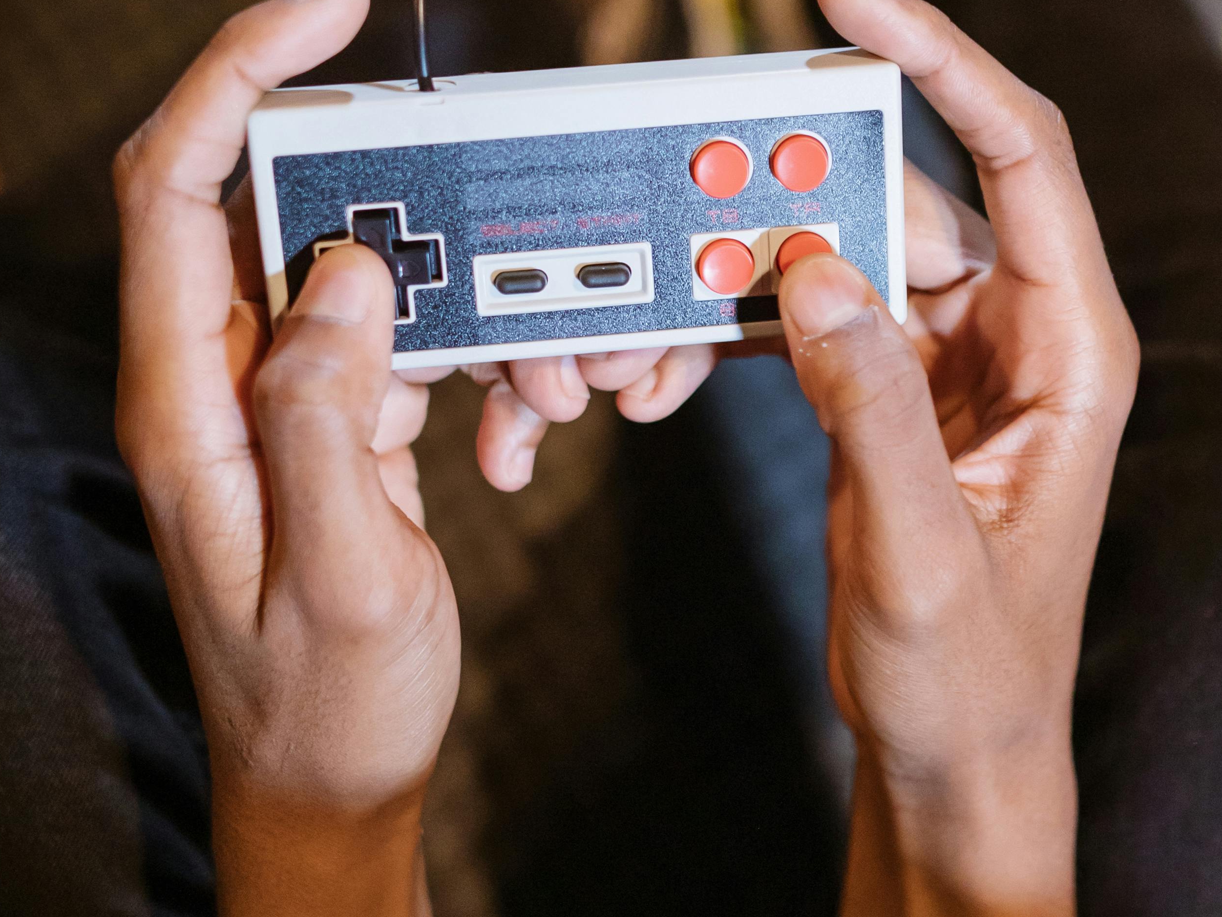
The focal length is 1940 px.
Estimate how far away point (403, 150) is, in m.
0.366
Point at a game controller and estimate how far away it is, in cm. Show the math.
Location: (586, 196)
Edge pixels: (259, 214), (901, 179)
Size in pixels = sqrt((901 - 259)^2 + (214 - 179)^2) = 643 px
True size ≈ 12.4 cm
Distance = focal length * true size / size in pixels = 1940 * 12.4 / 643 = 37.4 cm
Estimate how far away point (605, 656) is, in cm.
62.6
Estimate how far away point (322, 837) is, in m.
0.372
